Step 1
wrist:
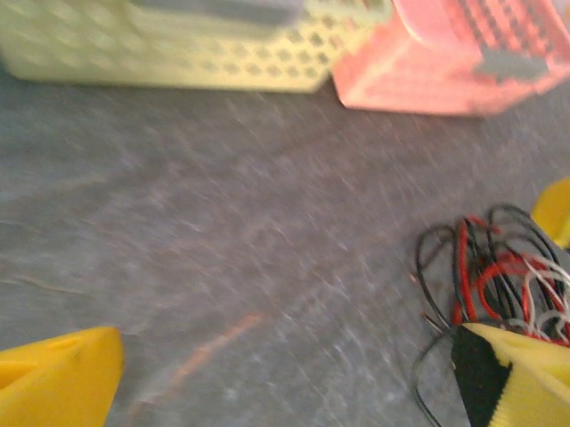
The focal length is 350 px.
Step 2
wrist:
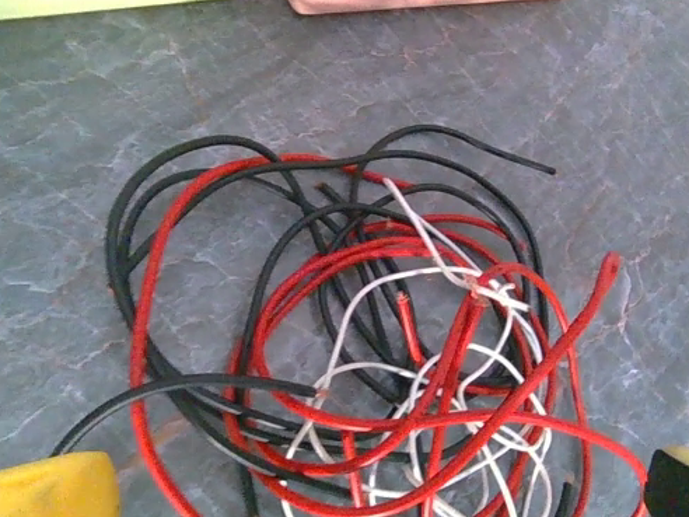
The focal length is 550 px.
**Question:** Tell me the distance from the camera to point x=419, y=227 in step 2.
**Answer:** 20.3 cm.

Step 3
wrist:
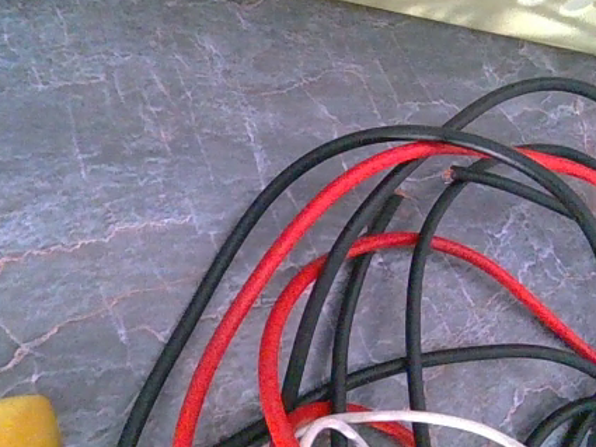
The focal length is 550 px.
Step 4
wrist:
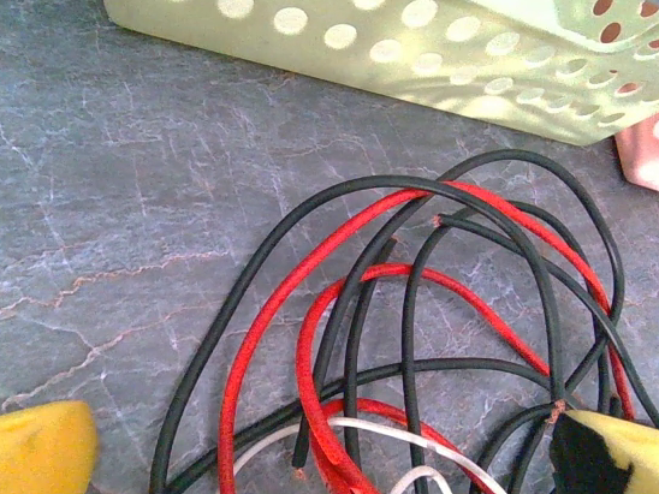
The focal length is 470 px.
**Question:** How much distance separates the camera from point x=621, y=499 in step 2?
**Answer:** 22.0 cm.

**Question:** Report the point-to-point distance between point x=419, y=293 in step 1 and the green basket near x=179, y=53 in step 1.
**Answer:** 21.8 cm.

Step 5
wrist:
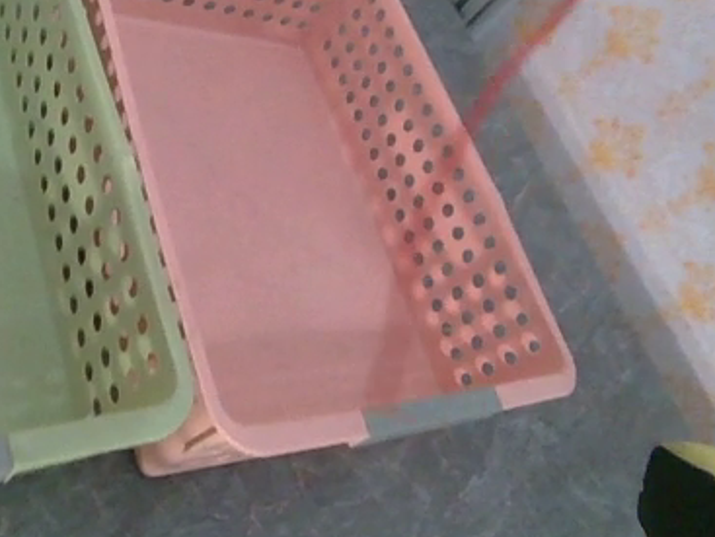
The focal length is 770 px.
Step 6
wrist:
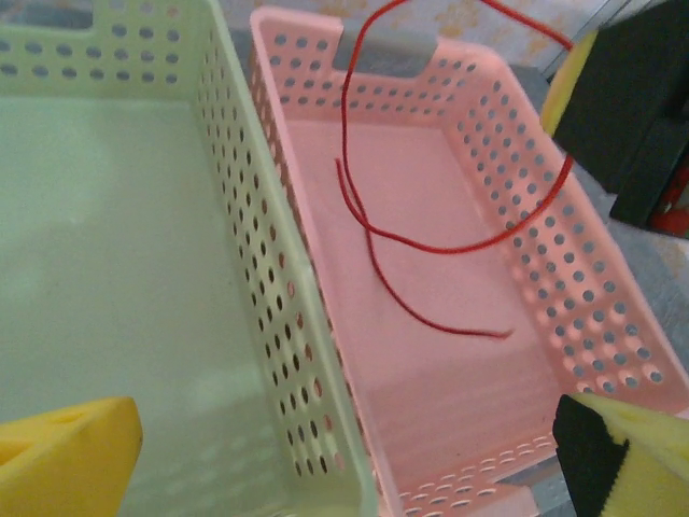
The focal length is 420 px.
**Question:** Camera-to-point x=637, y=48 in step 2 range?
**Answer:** 34.8 cm.

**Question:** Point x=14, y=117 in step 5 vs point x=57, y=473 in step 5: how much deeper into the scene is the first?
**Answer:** 5.1 cm.

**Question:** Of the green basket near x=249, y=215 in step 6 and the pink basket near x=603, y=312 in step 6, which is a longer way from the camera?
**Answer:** The pink basket.

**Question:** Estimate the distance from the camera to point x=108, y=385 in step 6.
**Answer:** 20.6 cm.

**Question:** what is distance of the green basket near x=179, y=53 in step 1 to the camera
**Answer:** 19.2 cm.

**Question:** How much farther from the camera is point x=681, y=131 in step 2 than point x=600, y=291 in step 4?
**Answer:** 17.4 cm.

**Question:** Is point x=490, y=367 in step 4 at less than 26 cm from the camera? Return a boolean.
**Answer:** True

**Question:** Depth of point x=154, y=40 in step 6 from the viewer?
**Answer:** 24.7 cm.

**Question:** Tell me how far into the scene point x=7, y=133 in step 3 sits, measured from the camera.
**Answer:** 10.6 cm.

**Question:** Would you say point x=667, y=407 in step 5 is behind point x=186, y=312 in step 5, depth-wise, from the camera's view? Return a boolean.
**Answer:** True

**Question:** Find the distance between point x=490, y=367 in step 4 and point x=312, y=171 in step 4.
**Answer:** 7.8 cm.

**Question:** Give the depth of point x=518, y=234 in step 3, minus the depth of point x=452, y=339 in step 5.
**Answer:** -29.4 cm.

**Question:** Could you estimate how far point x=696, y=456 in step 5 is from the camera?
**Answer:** 9.2 cm.

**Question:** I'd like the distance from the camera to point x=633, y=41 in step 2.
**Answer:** 35.0 cm.

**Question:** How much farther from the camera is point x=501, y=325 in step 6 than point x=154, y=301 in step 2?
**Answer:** 13.3 cm.

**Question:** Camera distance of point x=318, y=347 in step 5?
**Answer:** 40.8 cm.

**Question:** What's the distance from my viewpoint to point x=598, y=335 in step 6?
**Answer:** 28.5 cm.

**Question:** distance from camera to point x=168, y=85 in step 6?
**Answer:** 27.5 cm.

